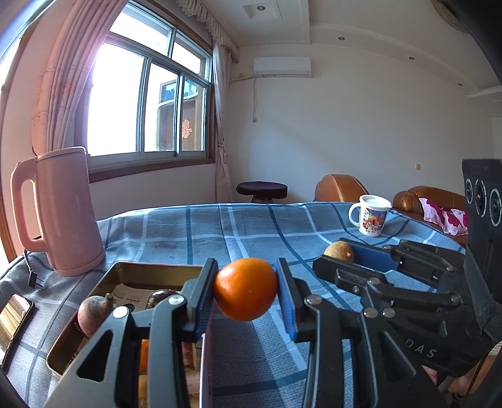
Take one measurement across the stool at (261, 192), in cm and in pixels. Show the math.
Physical size ≈ 56.7 cm
Opposite edges: (237, 192), (287, 192)
Apparent size = 287 - 237 = 50 px
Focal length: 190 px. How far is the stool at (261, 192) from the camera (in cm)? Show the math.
Depth = focal length · physical size / apparent size = 190 · 56.7 / 50 = 215.5 cm
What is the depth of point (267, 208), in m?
0.494
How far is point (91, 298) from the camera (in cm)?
12.5
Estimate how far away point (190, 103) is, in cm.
189.4
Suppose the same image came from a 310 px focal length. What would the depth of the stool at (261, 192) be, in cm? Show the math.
Depth = focal length · physical size / apparent size = 310 · 56.7 / 50 = 351.5 cm
